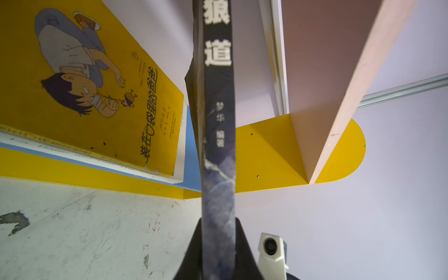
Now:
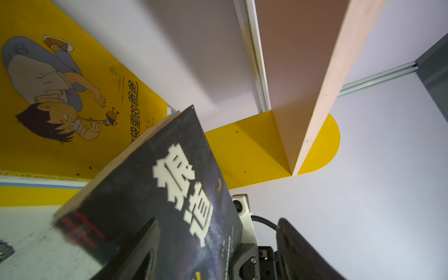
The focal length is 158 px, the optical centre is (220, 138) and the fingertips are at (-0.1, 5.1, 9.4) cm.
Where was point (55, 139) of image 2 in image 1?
[74, 110]
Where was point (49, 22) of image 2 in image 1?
[80, 1]
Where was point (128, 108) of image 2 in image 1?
[146, 93]
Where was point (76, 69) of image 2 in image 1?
[101, 47]
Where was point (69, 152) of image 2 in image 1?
[86, 125]
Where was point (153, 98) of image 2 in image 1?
[171, 87]
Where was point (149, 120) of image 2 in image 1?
[165, 108]
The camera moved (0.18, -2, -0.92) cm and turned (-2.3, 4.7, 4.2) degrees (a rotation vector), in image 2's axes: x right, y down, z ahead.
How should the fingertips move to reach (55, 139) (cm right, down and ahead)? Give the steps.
Match in image 1: (74, 110)
Lens distortion: small
With the camera's turn undone = (74, 110) rotated by (2.3, -4.7, -4.2) degrees = (45, 113)
Disparity in y = 113 - 139 = -26 px
Pixels from centre = 113 - 138 = -25 px
Depth = (focal length · move down - pixels from centre · move ahead) / disparity = (158 · (-2) - (-25) · (-0.92)) / (-26) = (-316 - 23) / (-26) = -339 / (-26) = 13.0 cm
Right of the camera = (x - centre x) · depth / focal length = (55 - 220) · 13.0 / 158 = -13.6 cm
Down from the camera = (y - centre y) · depth / focal length = (139 - 138) · 13.0 / 158 = 0.1 cm
From the fingertips = (right, down, depth) - fingertips = (-13.6, 0.1, 13.0) - (-0.1, 5.1, 9.4) = (-13.5, -5.0, 3.6) cm
Between the fingers? no
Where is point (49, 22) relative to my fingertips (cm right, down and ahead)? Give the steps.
Match in image 1: (80, 1)
Lens distortion: small
With the camera's turn undone = (80, 1) rotated by (2.3, -4.7, -4.2) degrees = (37, -11)
Disparity in y = -11 - 22 = -33 px
Pixels from centre = -11 - 138 = -149 px
Depth = (focal length · move down - pixels from centre · move ahead) / disparity = (158 · (-2) - (-149) · (-0.92)) / (-33) = (-316 - 137.08) / (-33) = -453.08 / (-33) = 13.7 cm
Right of the camera ≈ -14.9 cm
Down from the camera ≈ -9.4 cm
From the fingertips = (right, down, depth) - fingertips = (-14.9, -9.4, 13.7) - (-0.1, 5.1, 9.4) = (-14.8, -14.5, 4.3) cm
Between the fingers? no
